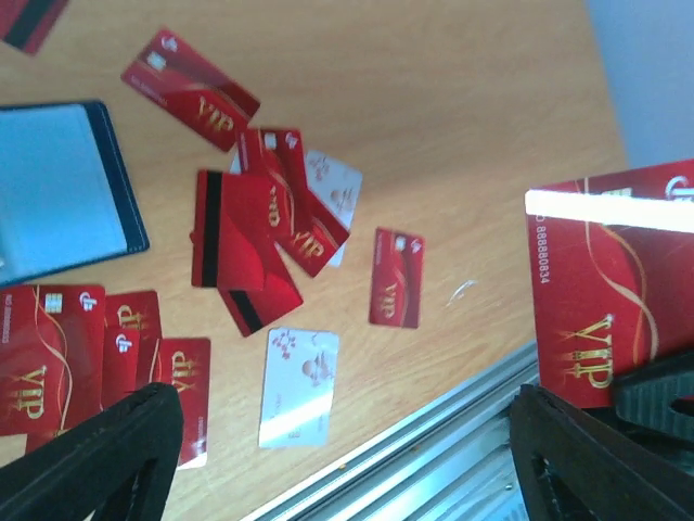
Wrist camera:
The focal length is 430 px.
If x were measured leftward from the right edge, which of the card holder @ (68,206) and the image centre would have the higher x, the object or the centre?
the object
To move the card holder @ (68,206) to the centre of the picture, should it be slid left or right?
right
